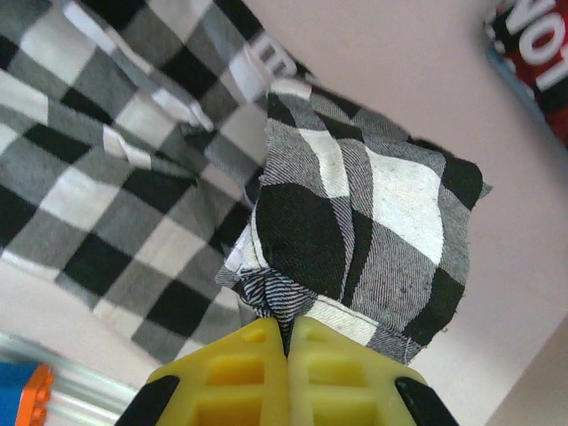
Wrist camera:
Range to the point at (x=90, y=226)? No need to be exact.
27 cm

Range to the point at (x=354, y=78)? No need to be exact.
32 cm

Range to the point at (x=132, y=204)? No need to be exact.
27 cm

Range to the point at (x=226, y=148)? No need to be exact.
28 cm

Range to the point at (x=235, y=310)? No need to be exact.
32 cm

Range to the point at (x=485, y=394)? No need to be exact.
45 cm

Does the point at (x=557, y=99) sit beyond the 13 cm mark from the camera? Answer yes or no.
Yes

